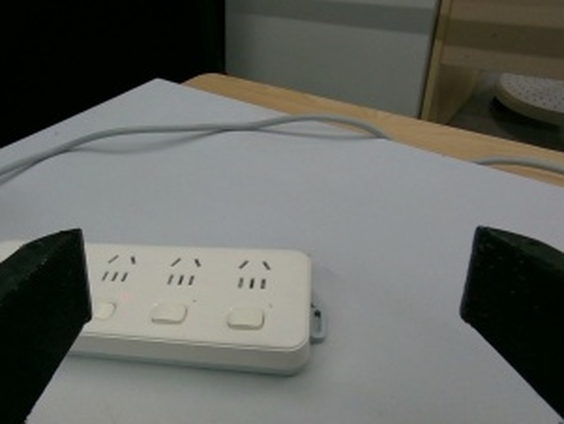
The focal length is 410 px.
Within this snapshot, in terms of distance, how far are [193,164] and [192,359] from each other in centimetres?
21.7

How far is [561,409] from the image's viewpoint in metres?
0.08

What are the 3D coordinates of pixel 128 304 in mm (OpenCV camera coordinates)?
(-85, 51, 217)

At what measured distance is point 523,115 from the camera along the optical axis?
1611mm

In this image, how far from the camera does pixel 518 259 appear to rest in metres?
0.09

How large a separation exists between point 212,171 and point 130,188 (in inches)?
2.99

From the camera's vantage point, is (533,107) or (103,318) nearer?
(103,318)

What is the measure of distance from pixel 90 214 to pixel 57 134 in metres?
0.18

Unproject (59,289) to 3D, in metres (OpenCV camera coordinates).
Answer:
(-0.045, 0.016, 0.077)

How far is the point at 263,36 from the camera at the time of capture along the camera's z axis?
1.53 m

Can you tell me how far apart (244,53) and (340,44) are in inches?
15.79

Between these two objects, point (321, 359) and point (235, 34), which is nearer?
point (321, 359)

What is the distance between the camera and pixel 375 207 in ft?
1.06

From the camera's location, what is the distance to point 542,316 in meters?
0.08

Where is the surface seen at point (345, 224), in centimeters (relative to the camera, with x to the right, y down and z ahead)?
(4.6, 0.9, 30.7)

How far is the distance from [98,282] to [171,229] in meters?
0.09

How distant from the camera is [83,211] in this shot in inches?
13.01

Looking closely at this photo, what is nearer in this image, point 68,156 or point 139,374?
point 139,374

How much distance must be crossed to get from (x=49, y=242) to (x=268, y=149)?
0.33 metres

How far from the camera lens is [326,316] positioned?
0.24 m

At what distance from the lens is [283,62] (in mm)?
1545

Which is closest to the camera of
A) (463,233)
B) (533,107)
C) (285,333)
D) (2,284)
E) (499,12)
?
(2,284)

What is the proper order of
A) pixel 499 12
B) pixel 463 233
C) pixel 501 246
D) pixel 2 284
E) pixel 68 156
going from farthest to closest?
pixel 499 12 > pixel 68 156 > pixel 463 233 > pixel 501 246 > pixel 2 284
